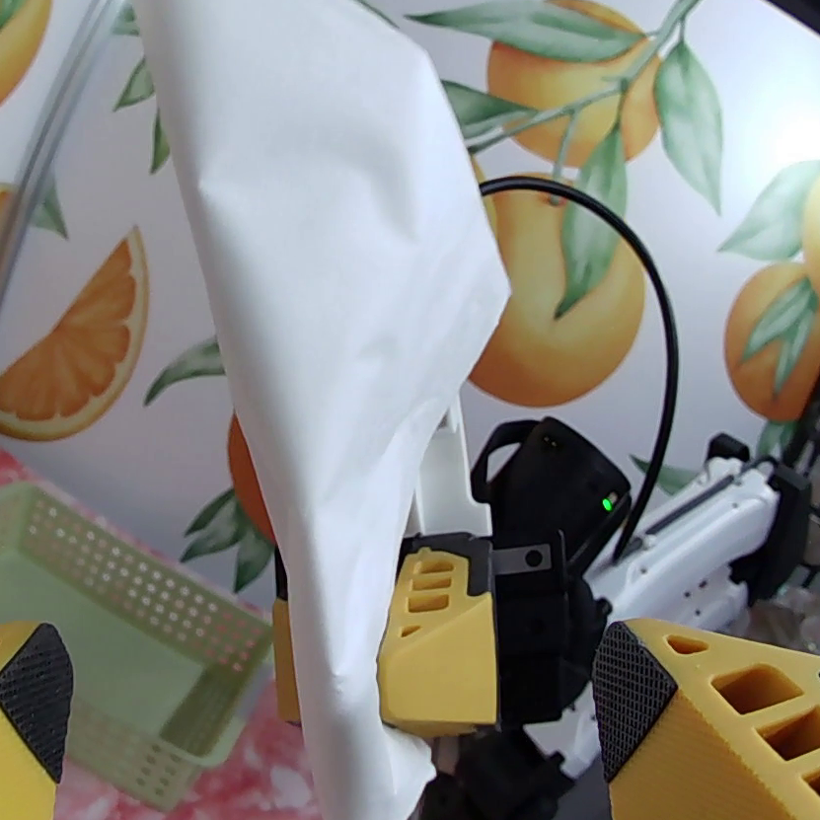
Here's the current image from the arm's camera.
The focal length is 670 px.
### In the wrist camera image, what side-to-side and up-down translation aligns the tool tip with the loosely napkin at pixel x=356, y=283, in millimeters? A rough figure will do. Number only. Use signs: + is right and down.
(11, -43)

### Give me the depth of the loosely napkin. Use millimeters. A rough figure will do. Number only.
102

